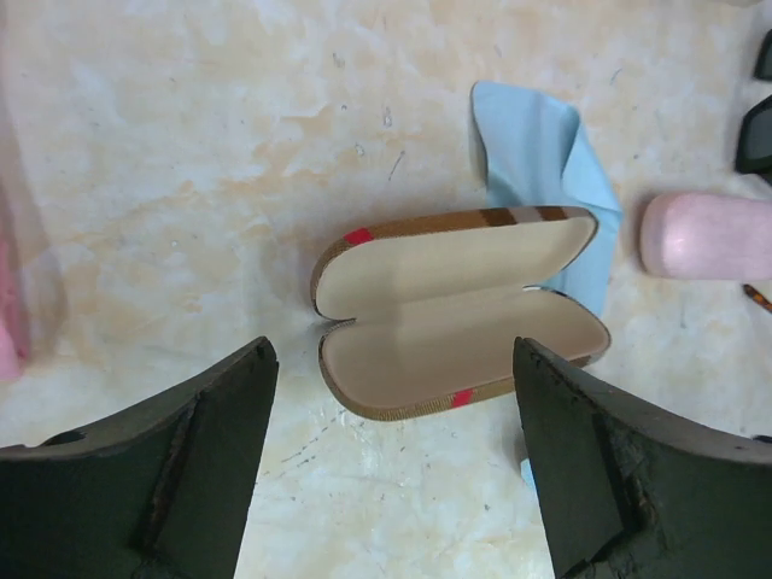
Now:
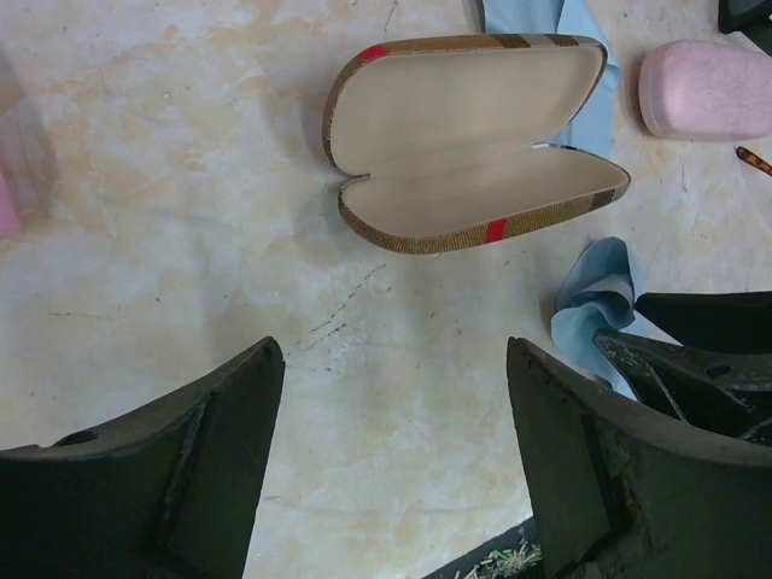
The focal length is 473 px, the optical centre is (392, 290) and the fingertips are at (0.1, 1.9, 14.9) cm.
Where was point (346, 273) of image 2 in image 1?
[322, 407]
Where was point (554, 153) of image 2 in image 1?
[543, 298]
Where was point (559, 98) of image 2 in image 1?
[549, 254]
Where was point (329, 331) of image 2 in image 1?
[299, 462]
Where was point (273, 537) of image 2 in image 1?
out of view
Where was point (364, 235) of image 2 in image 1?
[336, 394]
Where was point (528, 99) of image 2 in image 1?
[518, 255]
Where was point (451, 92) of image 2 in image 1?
[435, 257]
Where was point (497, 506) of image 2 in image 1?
out of view
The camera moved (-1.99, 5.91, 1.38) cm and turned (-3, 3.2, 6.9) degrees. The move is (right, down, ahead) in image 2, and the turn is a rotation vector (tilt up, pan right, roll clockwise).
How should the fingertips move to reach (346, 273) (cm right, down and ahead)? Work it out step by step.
Match in image 1: (322, 407)
Lens distortion: small
With the camera's turn undone = (322, 407) rotated by (3, -3.2, -6.9) degrees = (309, 391)
Shift in y = 391 - 273 = 118 px
Pixels from centre = 391 - 290 = 101 px
Depth = (focal length × move down - pixels from centre × move ahead) / shift = (473 × 5.91 - 101 × 1.38) / 118 = (2795.43 - 139.38) / 118 = 2656.05 / 118 = 22.5 cm
Right of the camera = (x - centre x) × depth / focal length = (346 - 392) × 22.5 / 473 = -2.2 cm
Down from the camera = (y - centre y) × depth / focal length = (273 - 290) × 22.5 / 473 = -0.8 cm
From the fingertips = (right, down, depth) - fingertips = (-2.2, -0.8, 22.5) - (0.1, 1.9, 14.9) = (-2.3, -2.7, 7.6) cm
If I closed now, would that point be between the fingertips? no
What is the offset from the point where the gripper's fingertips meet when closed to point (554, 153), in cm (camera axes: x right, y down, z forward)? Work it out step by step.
Match in image 1: (543, 298)
Lens distortion: small
With the camera's turn undone = (543, 298) rotated by (3, -3.2, -6.9) degrees = (513, 257)
Shift in y = 257 - 153 = 104 px
Pixels from centre = 257 - 290 = -33 px
Depth = (focal length × move down - pixels from centre × move ahead) / shift = (473 × 5.91 - (-33) × 1.38) / 104 = (2795.43 - (-45.54)) / 104 = 2840.97 / 104 = 27.3 cm
Right of the camera = (x - centre x) × depth / focal length = (554 - 392) × 27.3 / 473 = 9.4 cm
Down from the camera = (y - centre y) × depth / focal length = (153 - 290) × 27.3 / 473 = -7.9 cm
From the fingertips = (right, down, depth) - fingertips = (9.4, -7.9, 27.3) - (0.1, 1.9, 14.9) = (9.3, -9.8, 12.4) cm
If I closed now, would that point be between the fingertips? no
